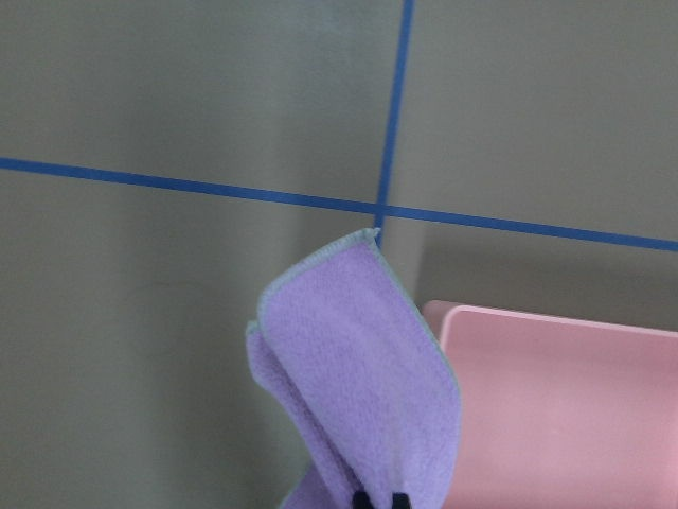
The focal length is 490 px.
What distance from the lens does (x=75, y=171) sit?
0.45m

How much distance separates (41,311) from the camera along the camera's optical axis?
1.476ft

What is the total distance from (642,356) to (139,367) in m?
0.50

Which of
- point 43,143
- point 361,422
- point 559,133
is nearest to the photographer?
point 361,422

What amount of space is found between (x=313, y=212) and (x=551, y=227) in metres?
0.24

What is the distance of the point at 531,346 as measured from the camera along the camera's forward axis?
1.594ft

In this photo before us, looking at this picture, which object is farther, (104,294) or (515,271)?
(515,271)

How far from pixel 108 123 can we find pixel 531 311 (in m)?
0.44

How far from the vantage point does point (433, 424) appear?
0.18m

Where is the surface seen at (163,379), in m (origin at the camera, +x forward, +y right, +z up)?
(0.462, -0.167, -0.119)

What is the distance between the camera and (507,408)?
19.11 inches

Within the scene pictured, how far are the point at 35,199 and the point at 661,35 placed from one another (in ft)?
2.05

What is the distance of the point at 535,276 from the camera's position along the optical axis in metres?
0.49

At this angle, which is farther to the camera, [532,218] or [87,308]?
[532,218]

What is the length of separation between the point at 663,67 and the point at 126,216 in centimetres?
54.6

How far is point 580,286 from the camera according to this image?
491mm

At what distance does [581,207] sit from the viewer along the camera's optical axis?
0.49m

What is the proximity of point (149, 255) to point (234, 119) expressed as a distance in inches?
5.87

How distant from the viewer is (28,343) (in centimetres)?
45.0

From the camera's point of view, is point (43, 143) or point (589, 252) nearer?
point (43, 143)

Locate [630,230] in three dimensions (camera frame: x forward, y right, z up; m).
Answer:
(0.494, 0.293, 0.023)

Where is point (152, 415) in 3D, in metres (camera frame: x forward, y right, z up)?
(0.463, -0.178, -0.153)

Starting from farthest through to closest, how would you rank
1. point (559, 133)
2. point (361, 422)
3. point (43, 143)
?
point (559, 133), point (43, 143), point (361, 422)
